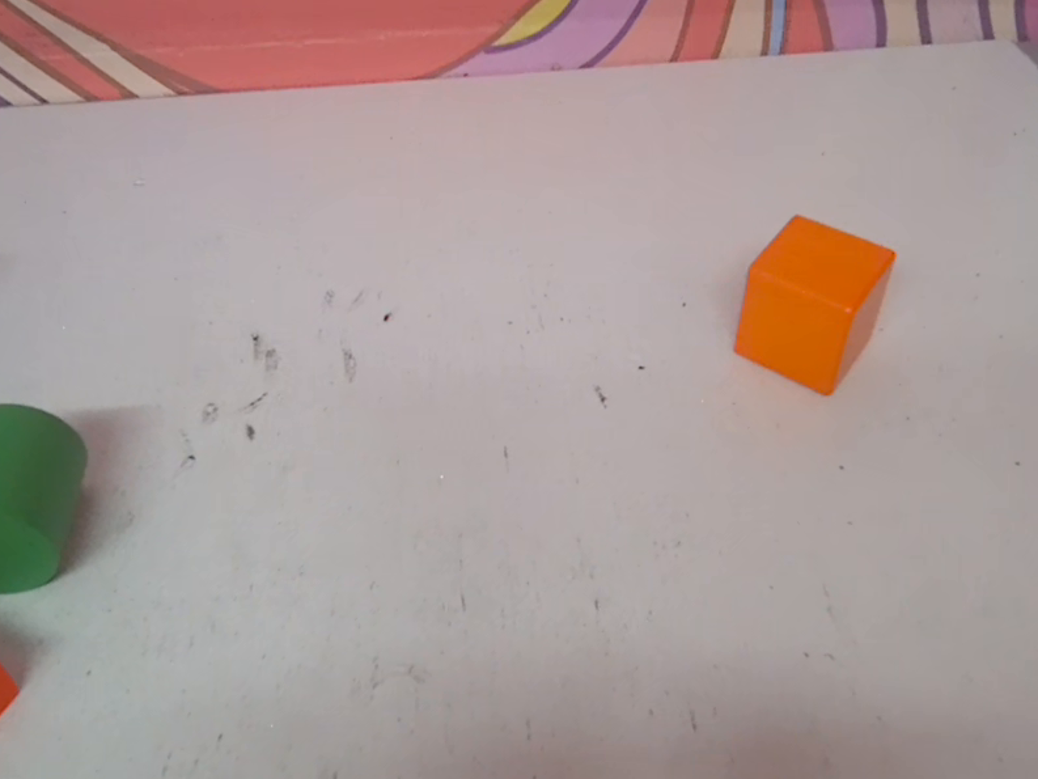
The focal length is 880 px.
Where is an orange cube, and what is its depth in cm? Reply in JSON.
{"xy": [810, 301], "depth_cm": 23.2}
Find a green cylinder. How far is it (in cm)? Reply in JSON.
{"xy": [0, 498], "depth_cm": 19.5}
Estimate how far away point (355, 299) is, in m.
0.28
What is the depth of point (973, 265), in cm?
28.1
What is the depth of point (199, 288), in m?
0.29
